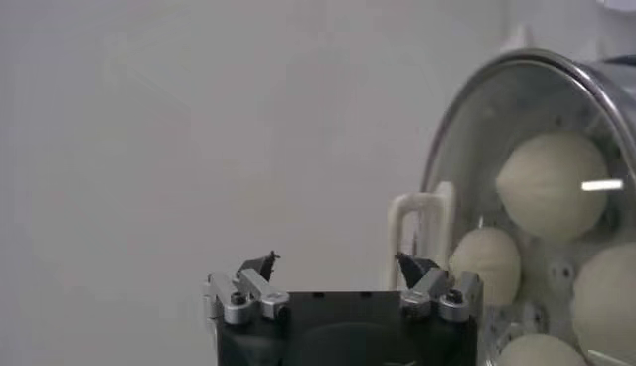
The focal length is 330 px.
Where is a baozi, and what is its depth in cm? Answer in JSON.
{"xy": [552, 186], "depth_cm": 21.4}
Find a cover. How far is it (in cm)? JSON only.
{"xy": [517, 74], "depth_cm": 23.8}
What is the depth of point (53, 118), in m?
0.56
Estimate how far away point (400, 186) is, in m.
0.57
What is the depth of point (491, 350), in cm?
31.1
